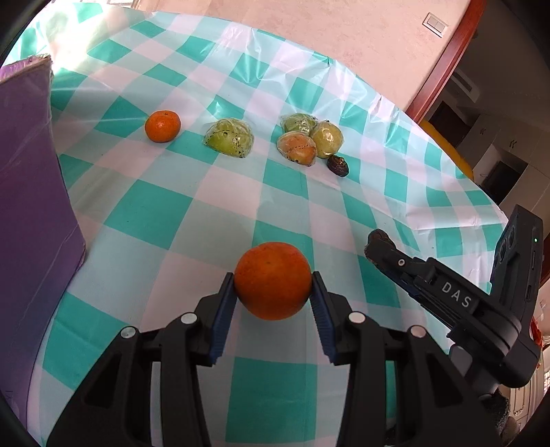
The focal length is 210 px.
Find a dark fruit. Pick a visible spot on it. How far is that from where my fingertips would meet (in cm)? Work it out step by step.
Where the fingertips would meet: at (273, 281), depth ~ 13.1 cm
Dark fruit: at (337, 163), depth ~ 31.1 cm
Ahead = object depth - fingertip depth = 31.1 - 13.1 = 18.0 cm
Right of the fingertips ~ 9.8 cm
Down from the fingertips ~ -13.2 cm
Straight-line distance = sqrt(ahead**2 + right**2 + down**2) = sqrt(18.0**2 + 9.8**2 + (-13.2)**2) = 24.4 cm
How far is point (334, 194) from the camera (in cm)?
27.4
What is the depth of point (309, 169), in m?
0.292
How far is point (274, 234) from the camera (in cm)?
17.9
